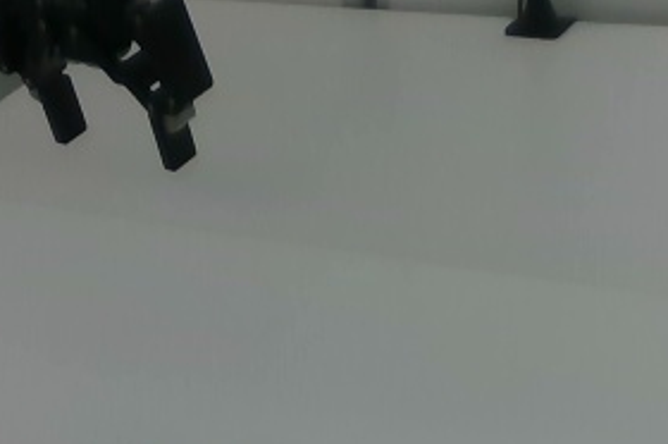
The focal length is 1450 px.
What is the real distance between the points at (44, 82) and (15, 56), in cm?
2.3
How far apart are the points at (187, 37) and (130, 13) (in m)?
0.032
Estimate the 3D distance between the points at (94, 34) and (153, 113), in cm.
5.2
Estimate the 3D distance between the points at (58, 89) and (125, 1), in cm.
10.8
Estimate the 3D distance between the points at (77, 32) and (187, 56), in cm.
6.0
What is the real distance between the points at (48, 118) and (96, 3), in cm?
11.3
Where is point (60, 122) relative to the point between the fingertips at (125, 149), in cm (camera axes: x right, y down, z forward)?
-4.0, -1.7, 1.4
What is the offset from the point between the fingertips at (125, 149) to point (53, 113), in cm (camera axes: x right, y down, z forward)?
-4.3, -2.2, 0.8
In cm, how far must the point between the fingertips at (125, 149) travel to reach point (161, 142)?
5.1
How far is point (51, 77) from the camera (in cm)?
85.0
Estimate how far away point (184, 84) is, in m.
0.773
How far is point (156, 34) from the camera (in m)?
0.750
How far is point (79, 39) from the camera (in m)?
0.778
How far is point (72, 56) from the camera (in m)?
0.806
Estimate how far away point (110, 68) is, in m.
0.781
